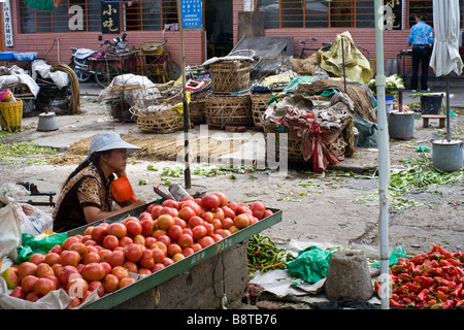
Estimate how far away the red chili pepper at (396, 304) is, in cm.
419.5
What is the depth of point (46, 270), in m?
3.330
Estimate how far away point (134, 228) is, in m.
3.863
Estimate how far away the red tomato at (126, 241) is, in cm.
375.8
